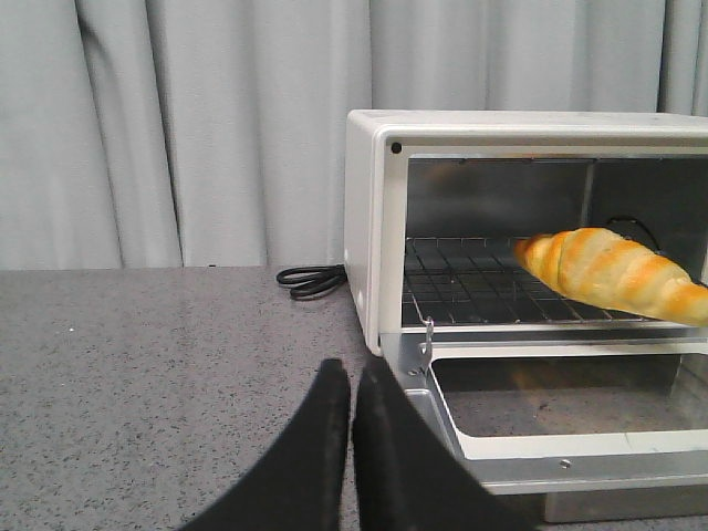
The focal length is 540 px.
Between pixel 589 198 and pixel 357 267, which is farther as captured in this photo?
pixel 589 198

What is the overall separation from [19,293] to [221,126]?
0.947 feet

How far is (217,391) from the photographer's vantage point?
1.396ft

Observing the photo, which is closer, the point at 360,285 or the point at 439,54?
the point at 360,285

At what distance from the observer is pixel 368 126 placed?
41.8 cm

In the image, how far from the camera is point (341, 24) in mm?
625

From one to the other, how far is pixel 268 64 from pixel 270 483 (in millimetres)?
635

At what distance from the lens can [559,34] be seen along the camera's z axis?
65.8 cm

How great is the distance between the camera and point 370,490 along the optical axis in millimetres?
81

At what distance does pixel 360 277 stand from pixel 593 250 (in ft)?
0.601

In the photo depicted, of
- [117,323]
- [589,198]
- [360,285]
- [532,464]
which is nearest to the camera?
[532,464]

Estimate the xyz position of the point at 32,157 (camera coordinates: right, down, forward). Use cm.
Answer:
(-37.7, -10.0, 64.5)

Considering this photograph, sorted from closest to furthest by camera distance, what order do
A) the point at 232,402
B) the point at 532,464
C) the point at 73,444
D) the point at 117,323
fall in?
the point at 532,464, the point at 73,444, the point at 232,402, the point at 117,323

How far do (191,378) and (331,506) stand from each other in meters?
0.407

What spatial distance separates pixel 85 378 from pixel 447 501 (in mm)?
443

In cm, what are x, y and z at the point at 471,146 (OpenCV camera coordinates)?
(8.3, -6.9, 38.8)

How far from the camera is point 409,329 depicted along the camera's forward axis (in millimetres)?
436

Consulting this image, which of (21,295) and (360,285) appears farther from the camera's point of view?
(21,295)

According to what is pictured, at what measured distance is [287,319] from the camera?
0.553 meters

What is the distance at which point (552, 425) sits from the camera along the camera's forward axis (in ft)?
1.275

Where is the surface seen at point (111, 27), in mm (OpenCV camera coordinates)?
(-268, -238, 606)

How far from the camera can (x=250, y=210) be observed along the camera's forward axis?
0.684 m

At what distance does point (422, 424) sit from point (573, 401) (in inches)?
14.93
